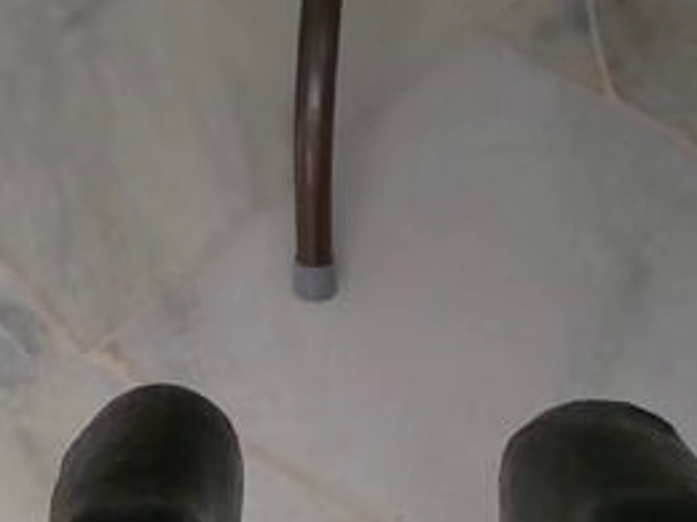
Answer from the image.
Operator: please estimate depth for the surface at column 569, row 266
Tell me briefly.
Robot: From the lens, the surface at column 569, row 266 is about 63.7 cm away.
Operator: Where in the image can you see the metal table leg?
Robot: column 320, row 22
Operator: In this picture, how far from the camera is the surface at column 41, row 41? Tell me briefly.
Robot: The distance between the lens and the surface at column 41, row 41 is 68.7 cm.
